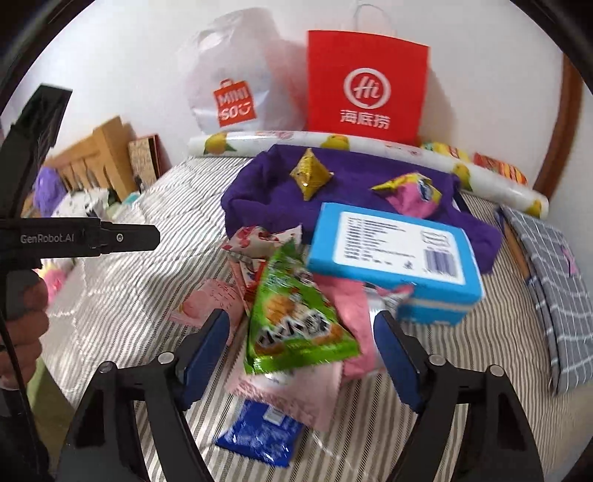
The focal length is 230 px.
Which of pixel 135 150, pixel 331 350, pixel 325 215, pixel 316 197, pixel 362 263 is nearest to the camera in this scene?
pixel 331 350

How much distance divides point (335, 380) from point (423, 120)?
56.9cm

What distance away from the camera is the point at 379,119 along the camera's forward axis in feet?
1.22

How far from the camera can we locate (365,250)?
0.576 ft

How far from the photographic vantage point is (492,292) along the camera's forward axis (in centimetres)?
20.8

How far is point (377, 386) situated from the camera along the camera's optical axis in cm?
15.3

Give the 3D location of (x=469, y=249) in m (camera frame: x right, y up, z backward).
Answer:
(0.162, 0.003, -0.176)

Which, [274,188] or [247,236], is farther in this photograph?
[274,188]

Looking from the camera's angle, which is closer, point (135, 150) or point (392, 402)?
point (392, 402)

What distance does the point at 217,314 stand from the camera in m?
0.10

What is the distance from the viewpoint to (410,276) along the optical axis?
158 millimetres

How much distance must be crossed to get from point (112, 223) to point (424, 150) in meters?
0.47

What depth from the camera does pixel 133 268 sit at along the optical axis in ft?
0.77

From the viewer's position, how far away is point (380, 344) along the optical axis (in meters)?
0.10

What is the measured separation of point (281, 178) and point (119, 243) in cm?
28.7

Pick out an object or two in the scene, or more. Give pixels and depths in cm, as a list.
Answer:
- green snack packet [297,315]: 12.4 cm
- striped quilt [122,297]: 20.4 cm

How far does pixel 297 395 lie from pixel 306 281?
0.07m

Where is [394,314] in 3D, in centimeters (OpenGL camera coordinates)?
(6.3, -4.2, -14.1)
